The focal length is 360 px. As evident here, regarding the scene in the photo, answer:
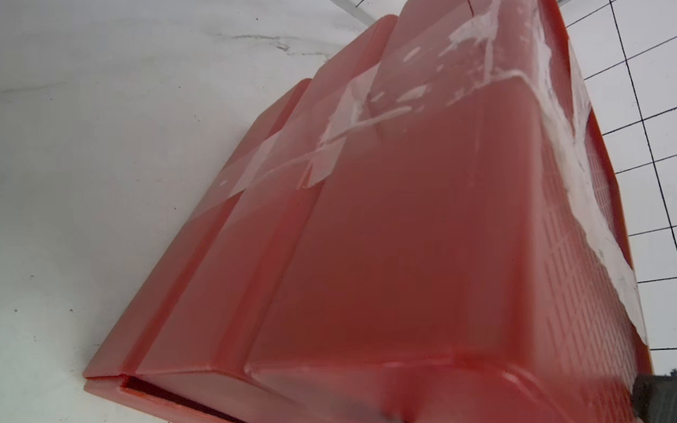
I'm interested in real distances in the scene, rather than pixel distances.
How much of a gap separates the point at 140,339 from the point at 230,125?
17.7 cm

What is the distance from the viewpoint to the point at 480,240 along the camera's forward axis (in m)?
0.066

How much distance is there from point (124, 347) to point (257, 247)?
3.38 inches

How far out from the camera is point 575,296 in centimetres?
8.3

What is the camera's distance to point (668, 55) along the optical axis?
41.6cm

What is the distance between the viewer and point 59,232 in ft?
0.675

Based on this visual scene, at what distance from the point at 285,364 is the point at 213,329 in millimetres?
44

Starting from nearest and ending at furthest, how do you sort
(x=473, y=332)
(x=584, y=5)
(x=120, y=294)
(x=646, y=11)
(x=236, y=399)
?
1. (x=473, y=332)
2. (x=236, y=399)
3. (x=120, y=294)
4. (x=646, y=11)
5. (x=584, y=5)

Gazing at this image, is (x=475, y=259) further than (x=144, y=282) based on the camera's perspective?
No

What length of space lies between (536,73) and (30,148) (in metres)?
0.239

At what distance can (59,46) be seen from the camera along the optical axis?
0.231m

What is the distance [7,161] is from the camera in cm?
20.0

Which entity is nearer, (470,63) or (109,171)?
(470,63)

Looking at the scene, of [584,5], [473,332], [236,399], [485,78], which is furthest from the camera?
[584,5]

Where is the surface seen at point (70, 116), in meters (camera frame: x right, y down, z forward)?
(-0.147, -0.048, 0.224)

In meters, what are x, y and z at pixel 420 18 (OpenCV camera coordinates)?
(0.037, -0.079, 0.160)

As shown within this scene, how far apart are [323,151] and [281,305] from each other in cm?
6.7

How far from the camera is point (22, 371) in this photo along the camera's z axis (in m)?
0.181

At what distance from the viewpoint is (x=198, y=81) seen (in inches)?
11.38

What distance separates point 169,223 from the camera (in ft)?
0.803

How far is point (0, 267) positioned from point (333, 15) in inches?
14.82

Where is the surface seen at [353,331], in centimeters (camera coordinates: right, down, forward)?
(0.4, 2.4, 7.5)

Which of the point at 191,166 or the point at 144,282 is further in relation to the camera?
the point at 191,166
